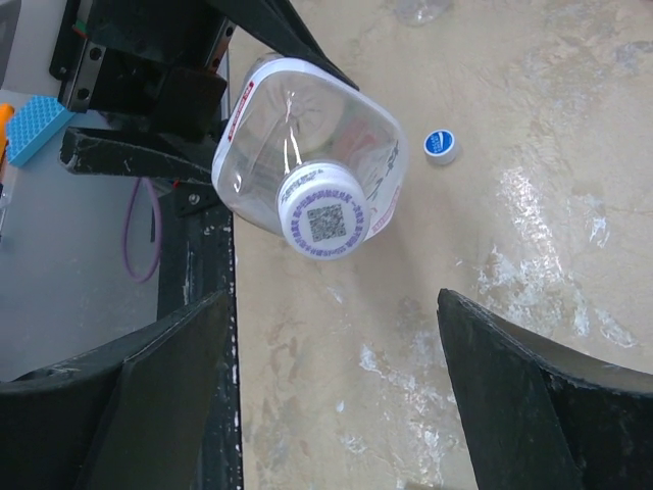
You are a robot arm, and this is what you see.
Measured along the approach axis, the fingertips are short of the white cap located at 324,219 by 0.6 cm.
